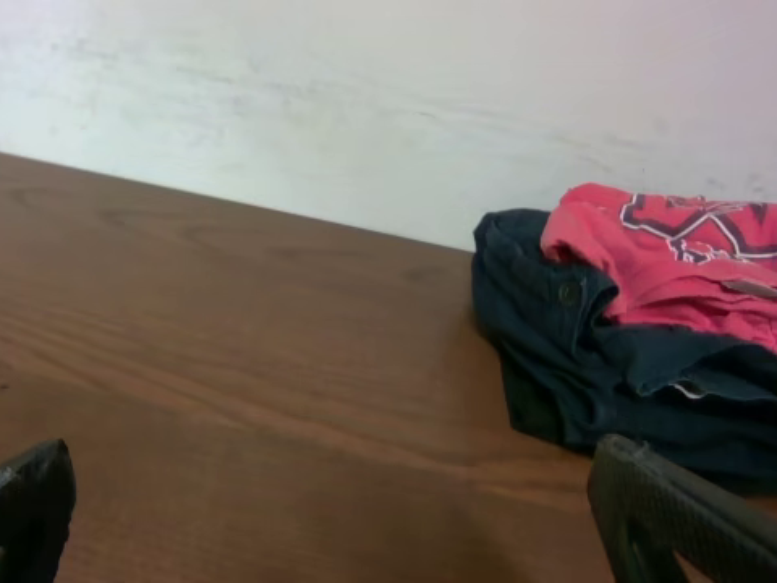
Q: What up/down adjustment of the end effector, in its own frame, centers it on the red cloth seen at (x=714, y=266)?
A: 6.0 cm down
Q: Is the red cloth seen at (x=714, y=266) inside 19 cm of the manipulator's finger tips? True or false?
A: false
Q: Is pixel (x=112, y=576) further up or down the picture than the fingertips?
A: down
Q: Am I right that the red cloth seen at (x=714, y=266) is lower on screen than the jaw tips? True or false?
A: false
